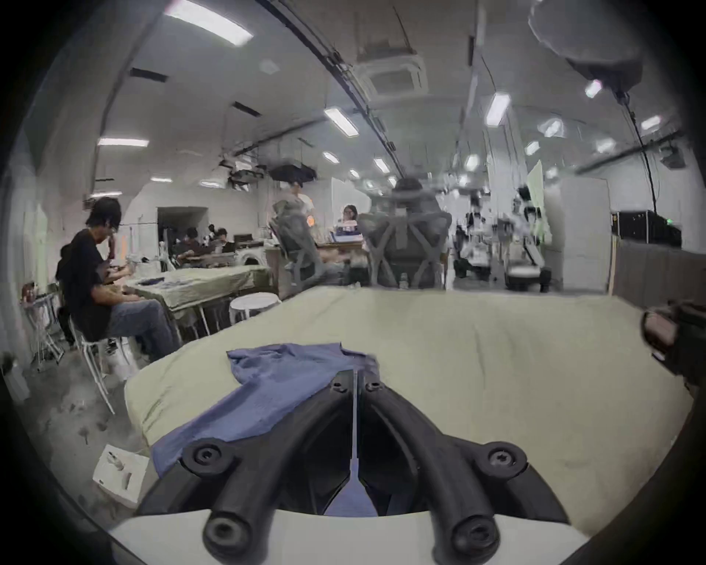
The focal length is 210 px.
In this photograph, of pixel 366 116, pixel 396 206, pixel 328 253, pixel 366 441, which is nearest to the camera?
pixel 366 441

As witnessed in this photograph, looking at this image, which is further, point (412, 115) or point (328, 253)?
point (412, 115)

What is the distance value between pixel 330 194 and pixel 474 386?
699.0 centimetres

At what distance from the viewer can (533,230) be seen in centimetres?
205.5

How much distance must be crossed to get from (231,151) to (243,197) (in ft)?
6.098

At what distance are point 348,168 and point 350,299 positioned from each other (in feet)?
24.483

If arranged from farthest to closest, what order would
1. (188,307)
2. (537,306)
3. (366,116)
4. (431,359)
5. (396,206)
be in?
1. (366,116)
2. (188,307)
3. (396,206)
4. (537,306)
5. (431,359)

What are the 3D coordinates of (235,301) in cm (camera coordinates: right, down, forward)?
(-74.9, 11.8, 118.8)

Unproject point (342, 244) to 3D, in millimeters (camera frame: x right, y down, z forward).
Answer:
(-102, -354, 1909)

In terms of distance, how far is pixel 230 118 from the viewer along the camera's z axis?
398.3 centimetres

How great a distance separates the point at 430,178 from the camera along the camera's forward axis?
671.4 centimetres

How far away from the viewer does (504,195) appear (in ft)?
14.063

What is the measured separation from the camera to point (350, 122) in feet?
11.823

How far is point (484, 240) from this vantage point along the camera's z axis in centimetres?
330.7

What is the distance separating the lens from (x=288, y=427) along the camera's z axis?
0.062 metres

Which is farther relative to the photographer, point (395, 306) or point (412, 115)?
point (412, 115)

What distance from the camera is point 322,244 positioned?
6.657 feet

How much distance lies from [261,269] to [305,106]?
4844mm

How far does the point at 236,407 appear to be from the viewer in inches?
12.21

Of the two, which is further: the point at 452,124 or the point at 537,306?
the point at 452,124

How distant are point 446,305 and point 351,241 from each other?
1.234m

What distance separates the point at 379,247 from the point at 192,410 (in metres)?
1.097

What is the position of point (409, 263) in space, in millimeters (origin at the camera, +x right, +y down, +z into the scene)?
(316, -112, 1168)
